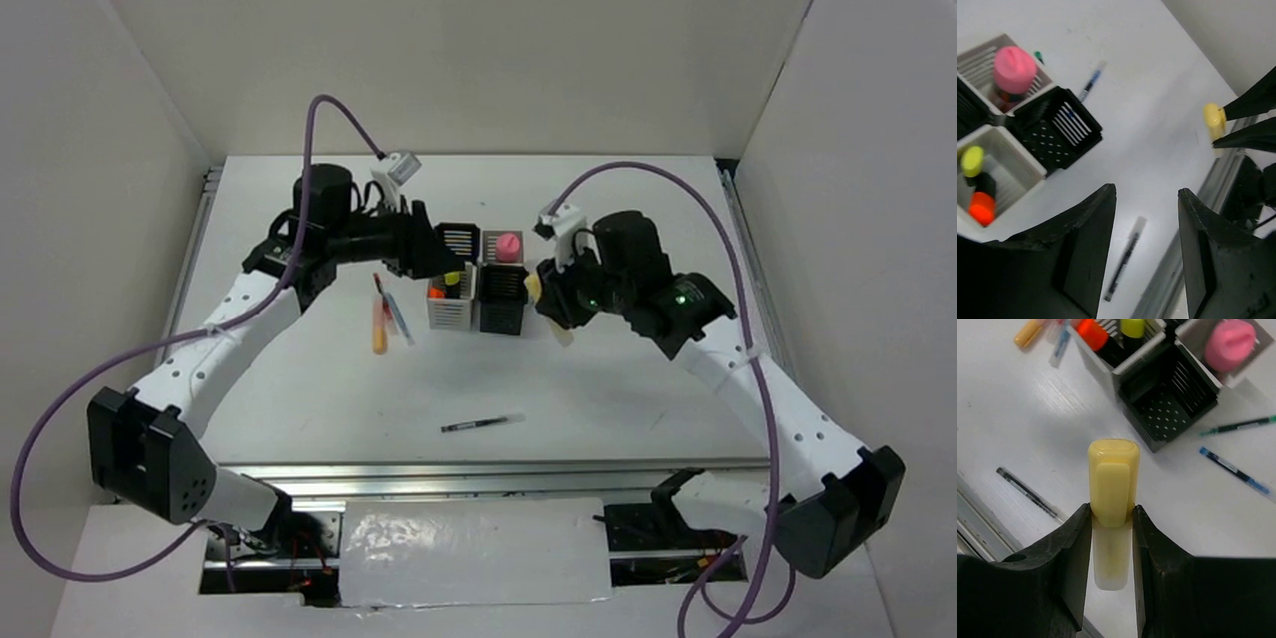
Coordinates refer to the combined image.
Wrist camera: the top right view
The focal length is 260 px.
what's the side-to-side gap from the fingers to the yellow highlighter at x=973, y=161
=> Left 17.2 cm.
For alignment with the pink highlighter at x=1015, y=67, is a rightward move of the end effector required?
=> No.
